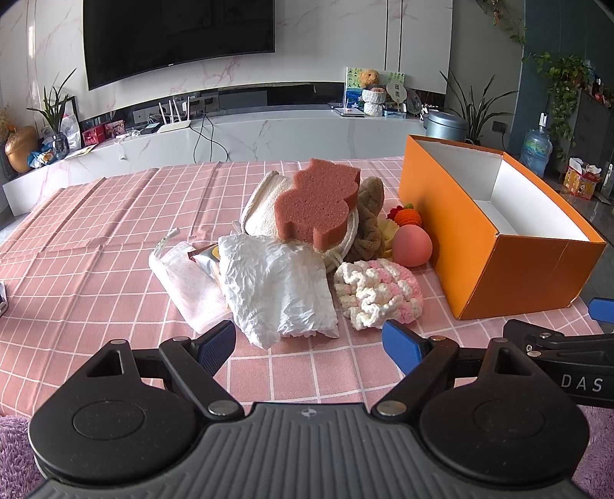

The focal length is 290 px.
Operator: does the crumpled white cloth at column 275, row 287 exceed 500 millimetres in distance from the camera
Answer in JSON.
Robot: {"value": false}
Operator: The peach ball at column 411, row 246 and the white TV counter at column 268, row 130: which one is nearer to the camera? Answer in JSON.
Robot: {"value": "peach ball"}
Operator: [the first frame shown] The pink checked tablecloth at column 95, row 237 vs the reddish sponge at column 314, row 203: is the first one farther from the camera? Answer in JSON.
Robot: {"value": true}
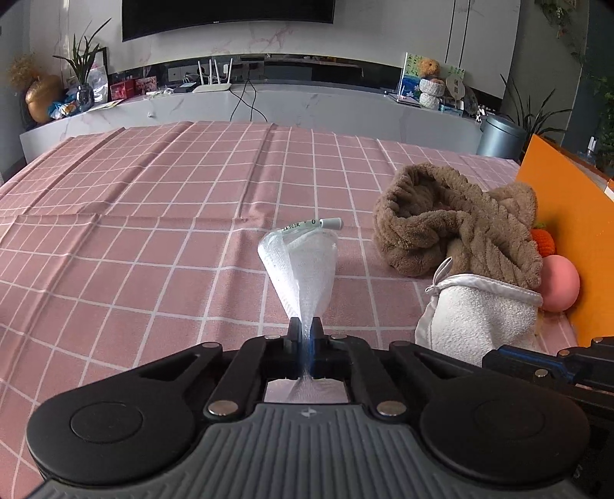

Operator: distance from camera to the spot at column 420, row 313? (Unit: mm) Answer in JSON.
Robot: {"value_mm": 196}
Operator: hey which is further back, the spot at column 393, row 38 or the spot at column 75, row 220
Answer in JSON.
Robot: {"value": "spot at column 393, row 38"}
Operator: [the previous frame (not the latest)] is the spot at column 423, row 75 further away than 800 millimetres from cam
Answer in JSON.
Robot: {"value": true}
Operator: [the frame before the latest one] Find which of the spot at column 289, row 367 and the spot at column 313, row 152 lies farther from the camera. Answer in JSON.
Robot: {"value": "spot at column 313, row 152"}
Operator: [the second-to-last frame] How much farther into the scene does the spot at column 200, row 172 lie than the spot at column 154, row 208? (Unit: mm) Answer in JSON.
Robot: {"value_mm": 119}
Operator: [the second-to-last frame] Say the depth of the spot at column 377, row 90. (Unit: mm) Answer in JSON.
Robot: {"value_mm": 1464}
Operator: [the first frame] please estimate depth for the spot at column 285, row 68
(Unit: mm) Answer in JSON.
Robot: {"value_mm": 1448}
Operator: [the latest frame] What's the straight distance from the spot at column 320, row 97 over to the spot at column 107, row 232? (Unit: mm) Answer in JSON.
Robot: {"value_mm": 1298}
